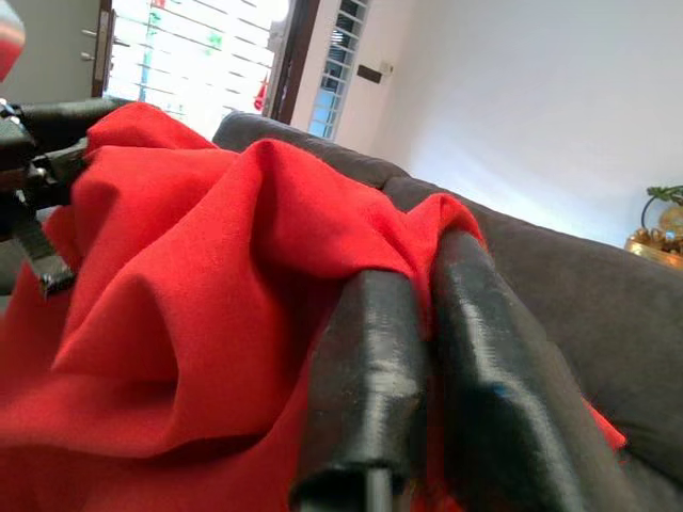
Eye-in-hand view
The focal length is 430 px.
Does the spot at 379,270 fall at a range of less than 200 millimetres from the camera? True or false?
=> True.
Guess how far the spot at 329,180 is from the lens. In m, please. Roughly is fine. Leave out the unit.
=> 0.08
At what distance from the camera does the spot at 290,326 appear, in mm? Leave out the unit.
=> 84
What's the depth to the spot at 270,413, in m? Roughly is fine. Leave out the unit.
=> 0.08
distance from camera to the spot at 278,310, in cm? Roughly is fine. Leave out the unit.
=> 8
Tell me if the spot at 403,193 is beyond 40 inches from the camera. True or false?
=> False.
